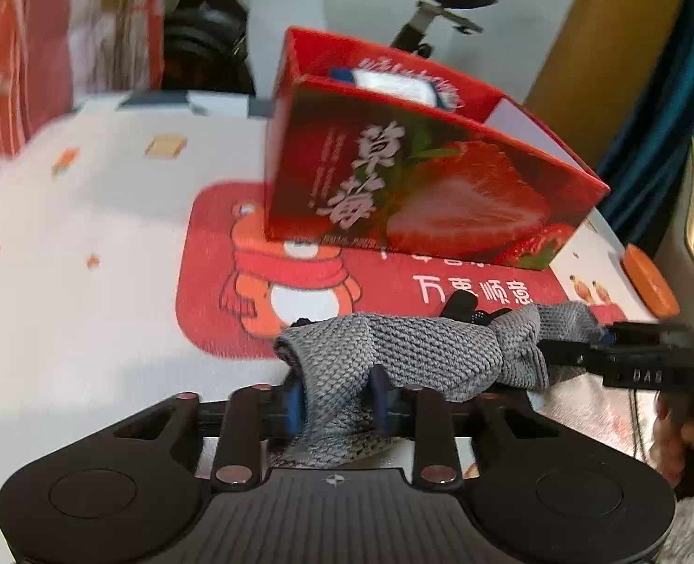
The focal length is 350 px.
> What's the distance to the point at (503, 456) from the camera position (centimetres)? Leave out the unit.
6.1
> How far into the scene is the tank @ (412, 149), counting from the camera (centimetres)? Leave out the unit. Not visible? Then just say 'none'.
none
> Locate the strawberry box and estimate the distance from the camera (centimetres). Not visible? Then just say 'none'.
(418, 181), 23.8 cm
> Any mat in view?
Yes
> Depth of the point at (599, 329) from the viewer (centimetres)? Leave out the unit.
22.4
